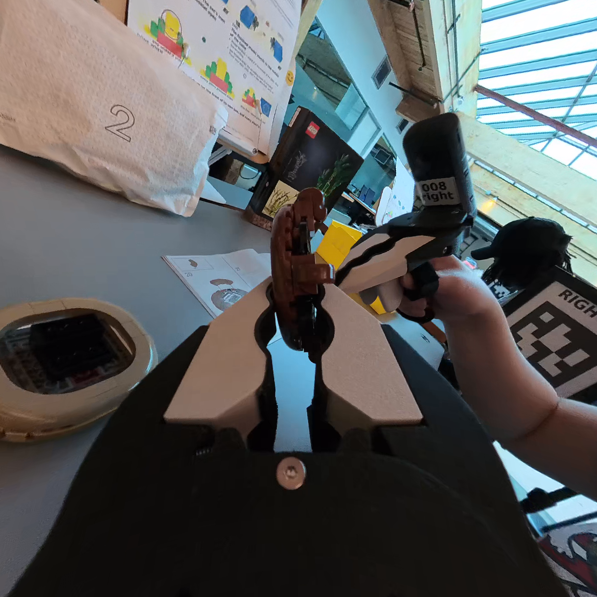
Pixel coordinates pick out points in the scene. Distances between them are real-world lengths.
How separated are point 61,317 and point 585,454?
1.766 feet

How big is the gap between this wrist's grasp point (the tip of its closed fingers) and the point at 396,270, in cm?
9.3

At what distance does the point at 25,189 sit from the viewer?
0.28 meters

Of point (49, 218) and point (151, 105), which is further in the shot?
point (151, 105)

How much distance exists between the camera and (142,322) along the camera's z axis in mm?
239

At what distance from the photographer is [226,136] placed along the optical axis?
0.47 metres

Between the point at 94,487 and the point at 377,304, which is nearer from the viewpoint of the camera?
the point at 94,487

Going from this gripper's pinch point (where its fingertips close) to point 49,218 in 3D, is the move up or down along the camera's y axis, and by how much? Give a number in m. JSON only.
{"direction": "up", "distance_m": 0.071}

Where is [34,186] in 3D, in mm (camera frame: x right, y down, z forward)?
(-304, -129, 289)

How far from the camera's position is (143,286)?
273 mm

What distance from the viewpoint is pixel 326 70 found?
4628 mm

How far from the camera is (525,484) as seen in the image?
5.294 ft

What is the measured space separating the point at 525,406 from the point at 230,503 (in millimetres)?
408

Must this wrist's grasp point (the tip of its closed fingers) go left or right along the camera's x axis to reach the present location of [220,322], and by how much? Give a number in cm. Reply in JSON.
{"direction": "left", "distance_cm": 2.9}

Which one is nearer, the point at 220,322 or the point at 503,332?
the point at 220,322

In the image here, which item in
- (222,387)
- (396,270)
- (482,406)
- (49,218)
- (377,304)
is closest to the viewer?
(222,387)

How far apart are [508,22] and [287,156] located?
271.01 inches

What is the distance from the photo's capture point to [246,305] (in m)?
0.11

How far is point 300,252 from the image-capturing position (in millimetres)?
116

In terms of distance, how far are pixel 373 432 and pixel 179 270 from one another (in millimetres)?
323

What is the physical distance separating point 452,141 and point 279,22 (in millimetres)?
495

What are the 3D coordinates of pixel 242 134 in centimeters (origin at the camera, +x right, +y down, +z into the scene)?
(-11.3, -33.0, 50.4)

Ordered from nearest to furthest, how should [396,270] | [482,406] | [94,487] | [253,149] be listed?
[94,487]
[396,270]
[482,406]
[253,149]

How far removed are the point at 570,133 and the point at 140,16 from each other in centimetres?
726.7

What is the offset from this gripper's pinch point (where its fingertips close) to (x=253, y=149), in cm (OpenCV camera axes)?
(-9.3, -29.9, 37.2)

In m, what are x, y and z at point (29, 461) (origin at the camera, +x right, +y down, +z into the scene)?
(-0.147, 0.089, 0.137)

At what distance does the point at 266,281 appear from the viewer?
0.12 metres
